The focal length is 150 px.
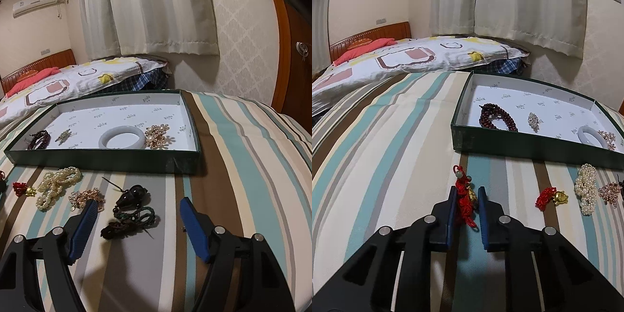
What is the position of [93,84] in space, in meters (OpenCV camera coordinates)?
(-0.316, -0.385, 0.662)

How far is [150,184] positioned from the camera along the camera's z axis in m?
0.16

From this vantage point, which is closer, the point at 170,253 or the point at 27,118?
the point at 170,253

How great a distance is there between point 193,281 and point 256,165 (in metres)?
0.17

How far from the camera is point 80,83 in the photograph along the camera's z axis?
0.64 meters

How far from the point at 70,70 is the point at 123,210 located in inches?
55.29

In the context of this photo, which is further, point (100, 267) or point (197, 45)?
point (197, 45)

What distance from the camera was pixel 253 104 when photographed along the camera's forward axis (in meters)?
0.35

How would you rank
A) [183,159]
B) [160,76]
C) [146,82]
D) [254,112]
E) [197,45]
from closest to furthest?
[183,159] → [254,112] → [197,45] → [146,82] → [160,76]

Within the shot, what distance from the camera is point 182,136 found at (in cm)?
22.5

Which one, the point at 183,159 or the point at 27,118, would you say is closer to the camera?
the point at 183,159

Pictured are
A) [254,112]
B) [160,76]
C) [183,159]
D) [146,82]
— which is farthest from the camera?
[160,76]

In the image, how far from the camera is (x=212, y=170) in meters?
0.17

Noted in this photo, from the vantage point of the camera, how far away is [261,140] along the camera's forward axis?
0.22 m

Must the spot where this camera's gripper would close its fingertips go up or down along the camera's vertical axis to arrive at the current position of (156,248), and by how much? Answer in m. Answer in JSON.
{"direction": "down", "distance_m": 0.034}

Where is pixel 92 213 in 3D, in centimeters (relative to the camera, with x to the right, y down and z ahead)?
(-4.6, 4.3, 9.5)

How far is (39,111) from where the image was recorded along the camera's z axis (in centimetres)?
41.8

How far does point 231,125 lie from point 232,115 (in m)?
0.06

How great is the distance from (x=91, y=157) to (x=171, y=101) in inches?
9.02

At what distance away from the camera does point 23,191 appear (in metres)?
0.14

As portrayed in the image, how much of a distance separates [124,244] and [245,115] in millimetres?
349

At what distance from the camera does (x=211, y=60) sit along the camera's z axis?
67.6 centimetres

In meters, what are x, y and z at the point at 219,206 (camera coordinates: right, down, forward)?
(0.066, 0.050, 0.134)

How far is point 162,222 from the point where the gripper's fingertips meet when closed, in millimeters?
28

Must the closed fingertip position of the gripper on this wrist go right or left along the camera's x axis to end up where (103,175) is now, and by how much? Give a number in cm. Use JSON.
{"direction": "left", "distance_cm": 4.8}

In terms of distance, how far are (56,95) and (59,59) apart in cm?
217.6

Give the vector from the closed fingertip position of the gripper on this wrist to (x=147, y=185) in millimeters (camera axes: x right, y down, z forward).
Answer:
(6, -12, 32)
